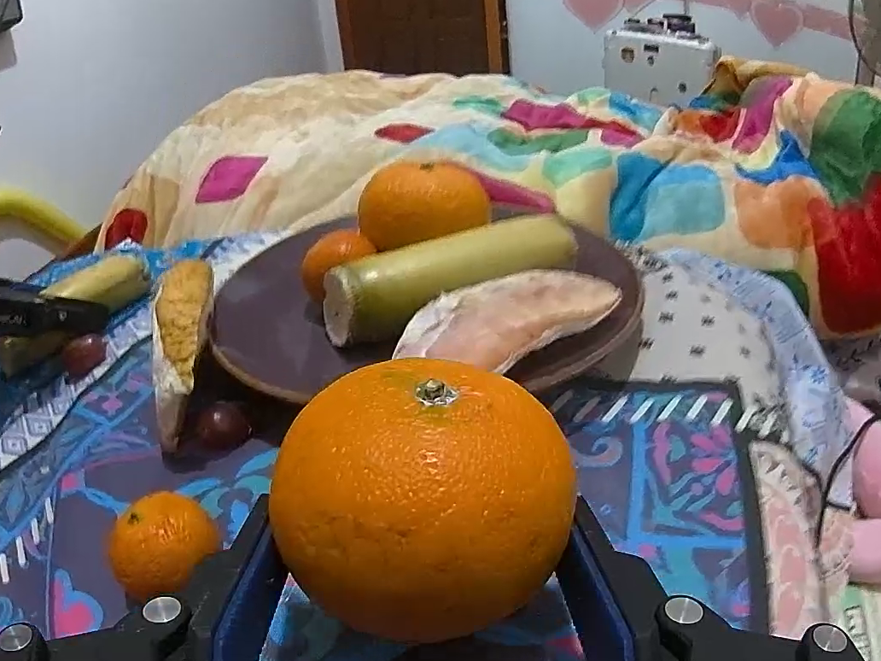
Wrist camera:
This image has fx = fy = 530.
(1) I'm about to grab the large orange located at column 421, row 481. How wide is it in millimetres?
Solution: It's about 54mm across.
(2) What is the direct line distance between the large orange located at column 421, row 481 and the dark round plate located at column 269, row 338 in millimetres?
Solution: About 159mm apart.
